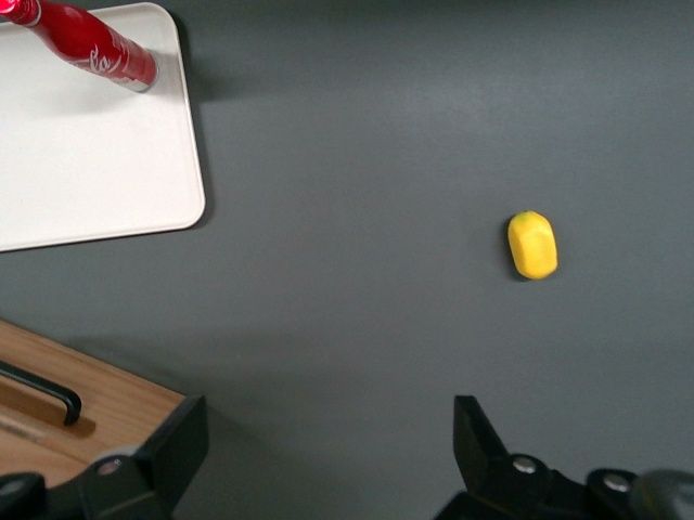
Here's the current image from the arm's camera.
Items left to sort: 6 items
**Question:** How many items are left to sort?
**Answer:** 6 items

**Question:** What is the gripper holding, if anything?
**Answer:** Nothing

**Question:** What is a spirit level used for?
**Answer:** It is used to check whether a surface is level or upright.

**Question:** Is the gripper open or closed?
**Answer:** Open

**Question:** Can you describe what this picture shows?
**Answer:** A black gripper is over a grey surface with a yellow object on it, a red bottle on a white tray, and a wooden piece with a black handle.

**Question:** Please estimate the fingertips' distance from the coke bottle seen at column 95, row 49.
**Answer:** roughly 42 centimeters

